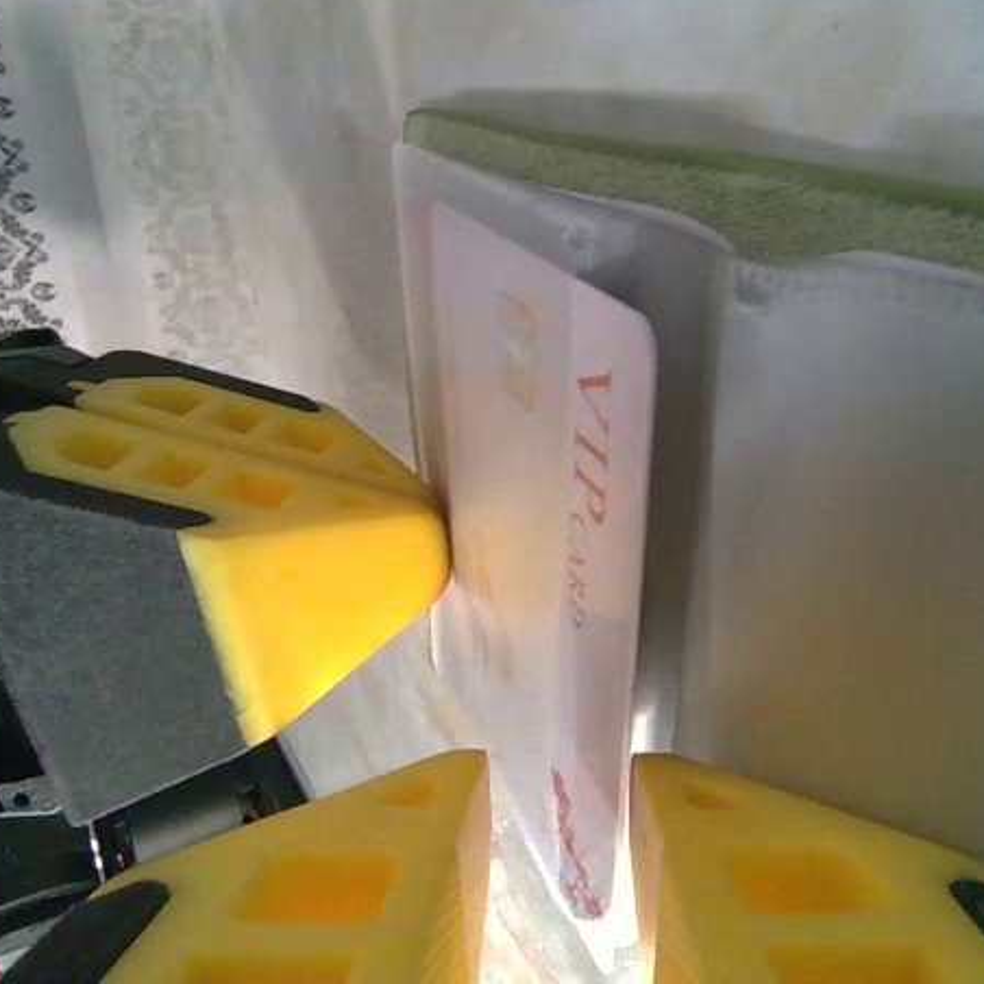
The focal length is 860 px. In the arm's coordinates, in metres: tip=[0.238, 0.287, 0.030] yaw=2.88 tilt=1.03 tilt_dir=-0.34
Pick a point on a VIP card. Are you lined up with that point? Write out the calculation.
VIP card: at (536, 484)
Where the gripper would land if lowered vertically: (622, 769)
Offset right in the image ≈ -0.020 m
Offset up in the image ≈ 0.028 m
Image right, in the arm's axes = (cos(yaw), sin(yaw)) = (cos(2.88), sin(2.88)) = (-0.966, 0.259)
Image up, in the arm's axes = (-sin(yaw), cos(yaw)) = (-0.259, -0.966)
Move = offset right × image right + offset up × image up = -0.020 × (-0.966, 0.259) + 0.028 × (-0.259, -0.966) = (0.012, -0.032) m
Goal = tip + move = (0.238, 0.287) + (0.012, -0.032) = (0.250, 0.255) m
Length of the move = √(0.012² + (-0.032)²) = 0.034 m
Lined up (within 0.02 m)? 0.034 ≥ 0.02, so no
